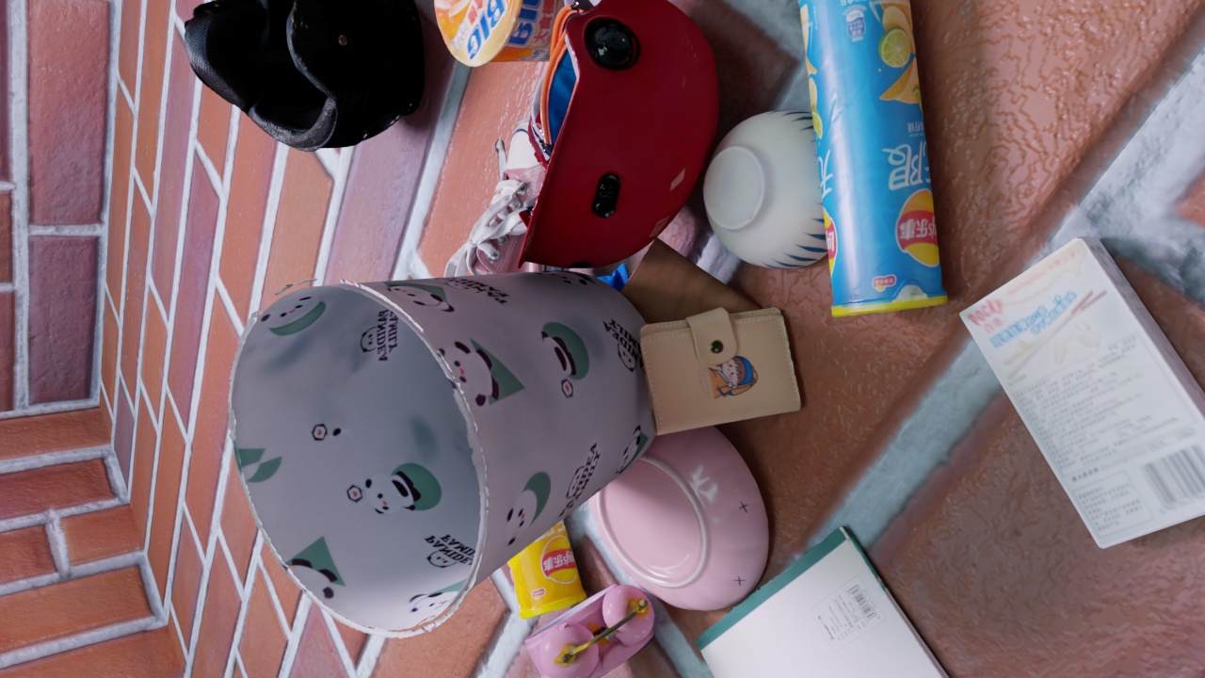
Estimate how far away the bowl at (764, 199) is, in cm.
62.7
